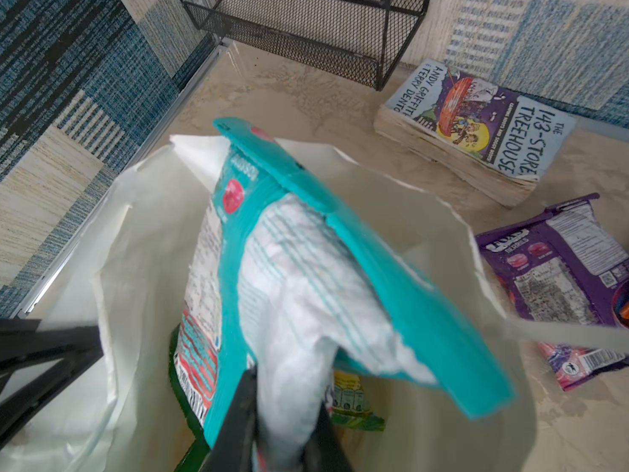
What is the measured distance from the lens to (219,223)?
0.110 meters

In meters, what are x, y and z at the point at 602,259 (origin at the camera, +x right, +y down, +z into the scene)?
(0.279, 0.020, 0.326)

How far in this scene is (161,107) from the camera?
1.800 ft

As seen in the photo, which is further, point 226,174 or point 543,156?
point 543,156

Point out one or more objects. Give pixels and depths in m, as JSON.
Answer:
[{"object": "purple packet", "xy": [560, 274], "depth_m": 0.318}, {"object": "book", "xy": [490, 125], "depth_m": 0.386}]

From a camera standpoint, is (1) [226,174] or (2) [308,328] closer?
(2) [308,328]

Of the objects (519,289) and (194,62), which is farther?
(194,62)

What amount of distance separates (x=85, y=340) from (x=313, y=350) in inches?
4.67

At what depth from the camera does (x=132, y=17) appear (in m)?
0.432

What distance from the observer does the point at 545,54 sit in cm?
38.9

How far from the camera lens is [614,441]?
0.304 m

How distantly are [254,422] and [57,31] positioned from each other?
548mm

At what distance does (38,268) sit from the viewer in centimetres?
45.9

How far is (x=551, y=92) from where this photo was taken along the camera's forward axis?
42.3 centimetres

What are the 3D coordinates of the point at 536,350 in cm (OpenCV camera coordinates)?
(22.3, 10.9, 33.2)

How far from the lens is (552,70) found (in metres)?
0.402

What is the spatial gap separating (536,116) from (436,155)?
0.123 metres

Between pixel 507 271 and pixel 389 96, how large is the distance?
274 millimetres
